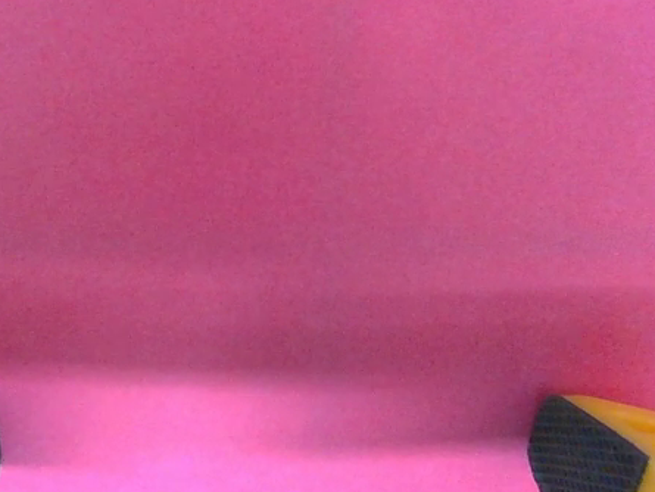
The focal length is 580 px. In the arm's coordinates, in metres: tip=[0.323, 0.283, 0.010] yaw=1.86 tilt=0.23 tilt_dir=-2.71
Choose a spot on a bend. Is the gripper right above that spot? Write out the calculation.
Bend: at (264, 480)
Going straight down, the gripper lands at: (264, 426)
Offset right in the picture ≈ -0.001 m
Offset up in the picture ≈ -0.010 m
Picture right, in the arm's axes = (cos(yaw), sin(yaw)) = (cos(1.86), sin(1.86)) = (-0.285, 0.958)
Picture up, in the arm's axes = (-sin(yaw), cos(yaw)) = (-0.958, -0.285)
Move = offset right · picture right + offset up · picture up = -0.001 · (-0.285, 0.958) + (-0.010) · (-0.958, -0.285) = (0.010, 0.002) m
Target = tip + move = (0.323, 0.283) + (0.010, 0.002) = (0.333, 0.285) m
Length of the move = √(0.010² + 0.002²) = 0.010 m
Lined up (within 0.02 m)? 0.010 < 0.02, so yes
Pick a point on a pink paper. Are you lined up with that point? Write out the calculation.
Pink paper: at (252, 149)
Going straight down, the gripper lands at: (264, 426)
Offset right in the picture ≈ -0.001 m
Offset up in the picture ≈ 0.045 m
Picture right, in the arm's axes = (cos(yaw), sin(yaw)) = (cos(1.86), sin(1.86)) = (-0.285, 0.958)
Picture up, in the arm's axes = (-sin(yaw), cos(yaw)) = (-0.958, -0.285)
Move = offset right · picture right + offset up · picture up = -0.001 · (-0.285, 0.958) + 0.045 · (-0.958, -0.285) = (-0.043, -0.014) m
Target = tip + move = (0.323, 0.283) + (-0.043, -0.014) = (0.280, 0.269) m
Length of the move = √((-0.043)² + (-0.014)²) = 0.045 m
Lined up (within 0.02 m)? 0.045 ≥ 0.02, so no
